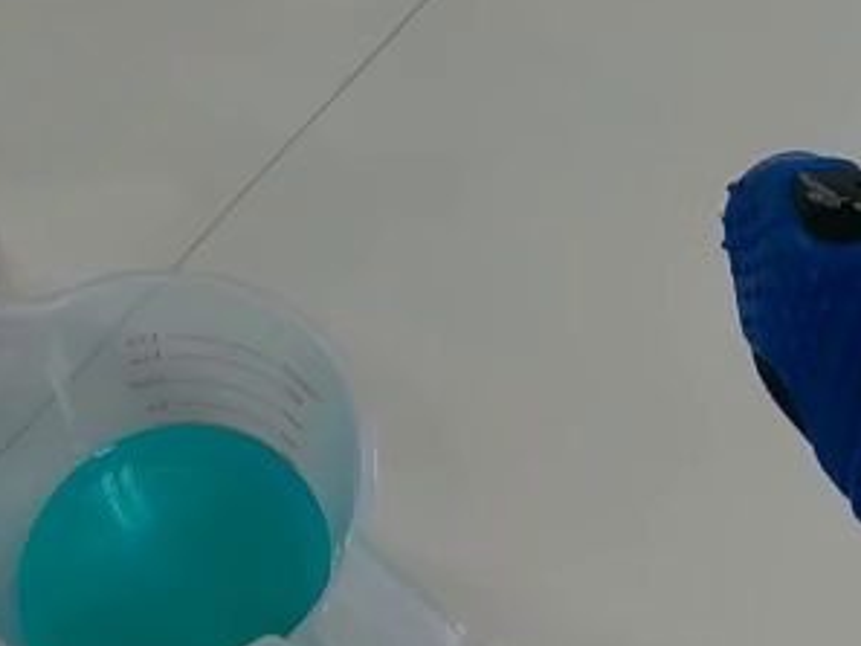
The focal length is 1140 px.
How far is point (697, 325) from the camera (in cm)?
37.1
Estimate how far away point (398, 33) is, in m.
0.455
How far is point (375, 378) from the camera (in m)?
0.359
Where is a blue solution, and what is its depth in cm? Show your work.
Pixel: (172, 548)
Edge pixels: (16, 600), (313, 501)
Span in pixels = √((313 − 16)² + (600 − 501)²) = 313 px
Real span ≈ 7.8 cm
Distance from the camera = focal length × real span / span in pixels = 1140 × 7.8 / 313 = 28.4 cm
